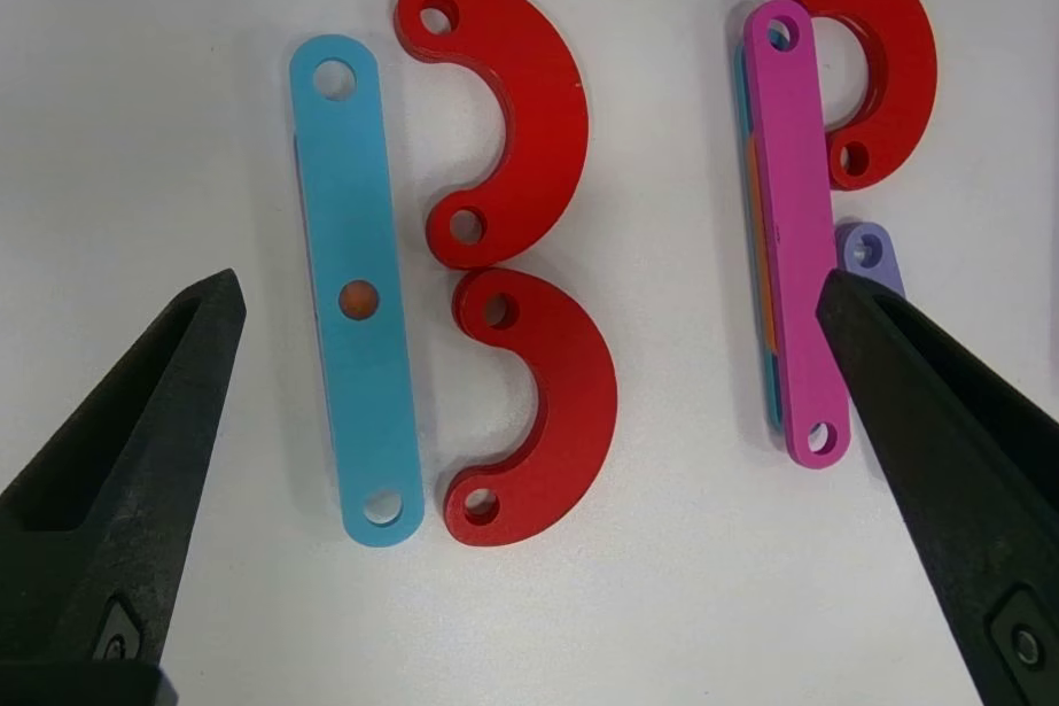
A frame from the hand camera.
Q: What's the range from the camera to the red hook seen at (499, 39)? A rough figure will do.
A: 7 inches
Q: How long is the pink bar seen at (779, 68) in reality? A rough figure will do.
A: 5 inches
Q: Report the depth value at the pink bar seen at (779, 68). A rough figure will do.
A: 8 inches
